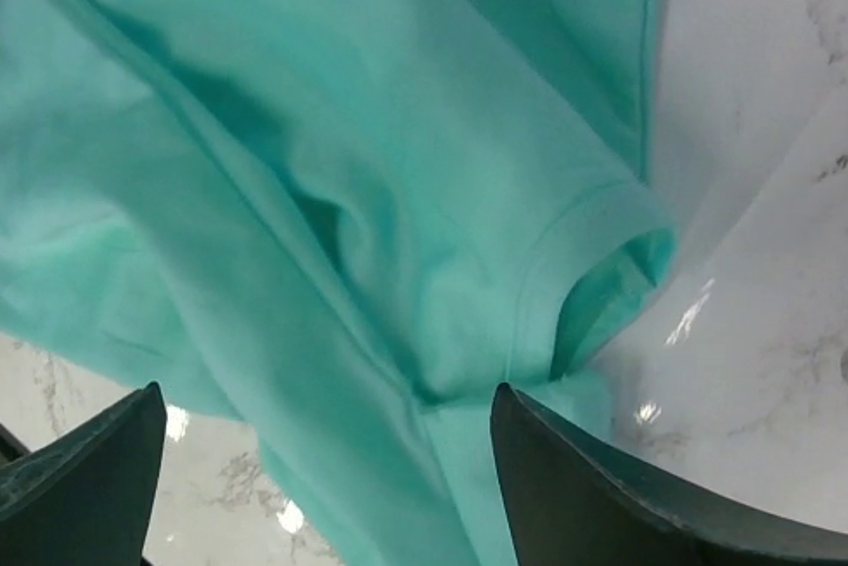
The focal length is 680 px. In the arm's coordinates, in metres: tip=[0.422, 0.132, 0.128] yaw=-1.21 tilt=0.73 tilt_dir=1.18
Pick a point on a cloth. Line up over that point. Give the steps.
Cloth: at (289, 158)
Where the gripper would land: (474, 289)
Error right in the image ≈ -0.084 m
Error up in the image ≈ 0.032 m
Image right, in the arm's axes = (cos(yaw), sin(yaw)) = (cos(-1.21), sin(-1.21)) = (0.353, -0.936)
Image up, in the arm's axes = (-sin(yaw), cos(yaw)) = (0.936, 0.353)
Move = error right × image right + error up × image up = -0.084 × (0.353, -0.936) + 0.032 × (0.936, 0.353) = (0.000, 0.090) m
Target = tip + move = (0.422, 0.132) + (0.000, 0.090) = (0.422, 0.222) m
Length of the move = √(0.000² + 0.090²) = 0.090 m
Lined up already (within 0.02 m)? 0.090 ≥ 0.02, so no
